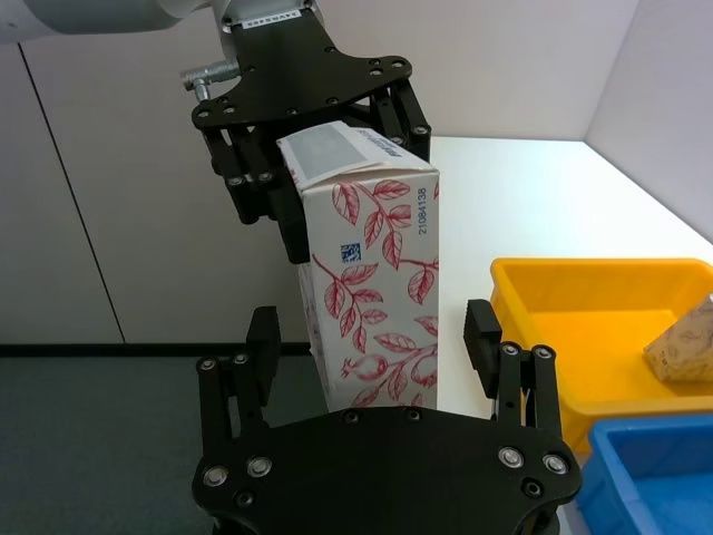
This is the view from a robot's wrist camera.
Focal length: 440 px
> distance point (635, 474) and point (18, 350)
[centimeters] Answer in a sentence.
In the real scene, point (635, 474) and point (18, 350) are separated by 140.7 centimeters, point to point.
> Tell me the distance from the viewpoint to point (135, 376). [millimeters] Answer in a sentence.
The camera sees point (135, 376) at a depth of 1158 millimeters.
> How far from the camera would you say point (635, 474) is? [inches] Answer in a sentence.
Point (635, 474) sits 13.5 inches from the camera.
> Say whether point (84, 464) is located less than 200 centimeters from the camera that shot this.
yes
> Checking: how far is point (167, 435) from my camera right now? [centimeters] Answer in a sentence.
Point (167, 435) has a depth from the camera of 102.5 centimeters.
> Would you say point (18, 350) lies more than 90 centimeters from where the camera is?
yes
